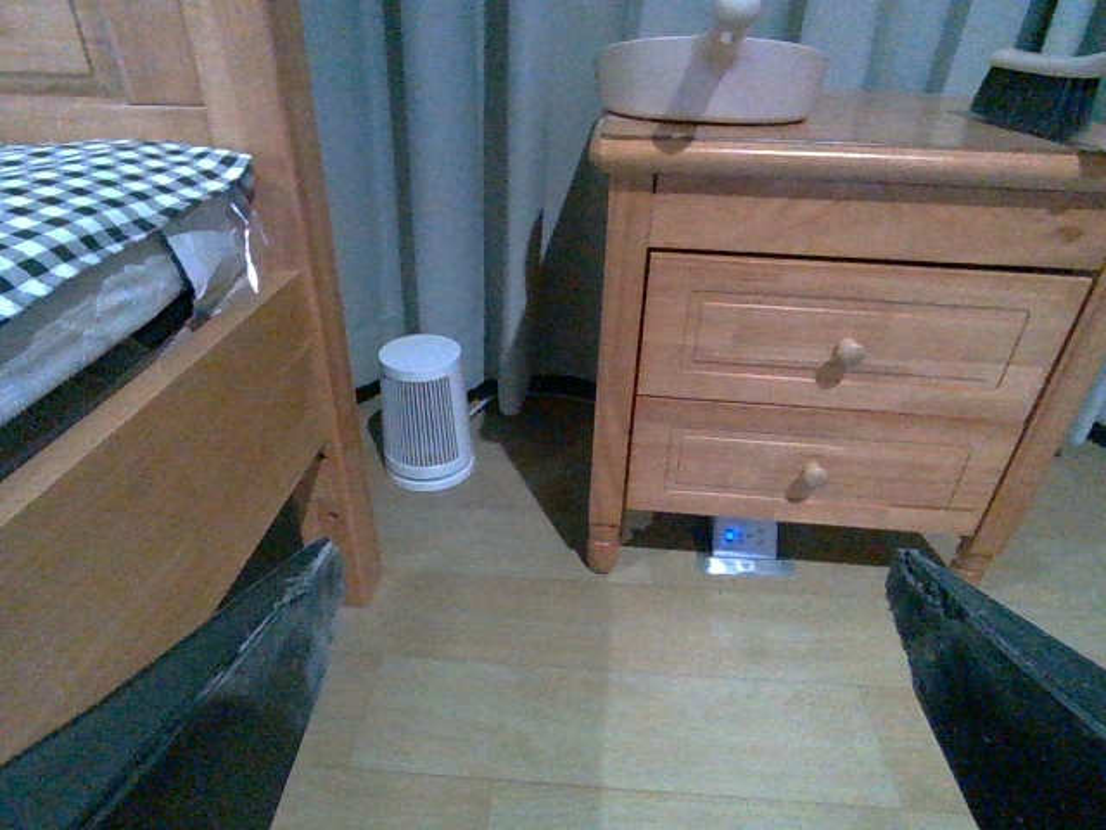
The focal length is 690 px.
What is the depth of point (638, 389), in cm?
69.5
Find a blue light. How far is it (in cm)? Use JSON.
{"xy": [730, 535], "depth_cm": 87.8}
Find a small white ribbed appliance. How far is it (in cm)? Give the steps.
Pixel: (424, 412)
Opposite edges: (413, 334), (433, 490)
Size in the image = sqrt((433 - 413)^2 + (490 - 334)^2) = 157 px
Actual size: about 22.1 cm
Depth = focal length * actual size / size in the image = 690 * 22.1 / 157 = 97.1 cm
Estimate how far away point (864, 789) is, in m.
0.62
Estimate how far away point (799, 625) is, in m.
0.78
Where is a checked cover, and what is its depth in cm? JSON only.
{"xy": [95, 191], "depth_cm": 40.7}
